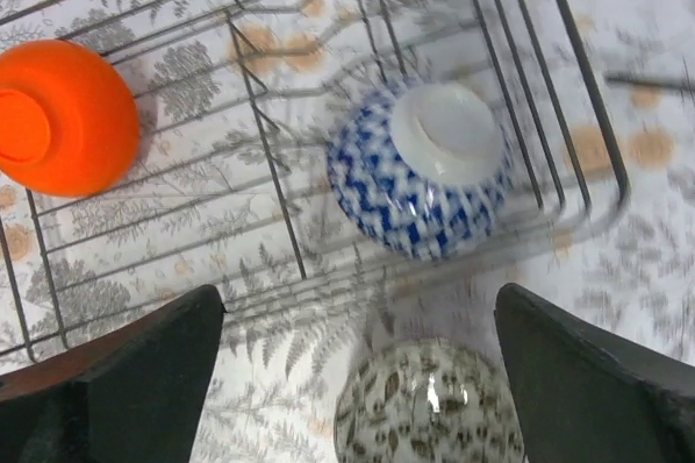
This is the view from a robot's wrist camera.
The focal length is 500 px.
Going by the image alone, is the orange bowl at pixel column 56, row 119 on the right or the left of the blue-and-white patterned bowl at pixel column 418, row 151? Left.
in the frame, does the rack at pixel column 248, row 43 sit left or right of the orange bowl at pixel column 56, row 119? Right.
The blue-and-white patterned bowl at pixel column 418, row 151 stays put; to reach it, must the rack at pixel column 248, row 43 move farther from the camera or closer to it? Closer.
If you start at the rack at pixel column 248, row 43 and move toward the blue-and-white patterned bowl at pixel column 418, row 151 in the picture, do you go down or up? Down.
Is 10 cm forward too far, in the sense that the gripper's fingertips would go past the orange bowl at pixel column 56, row 119? Write 1 for yes and 0 for no. 0
in the photo, does the orange bowl at pixel column 56, row 119 have to go down or up to get to the rack at pixel column 248, row 43? Up.
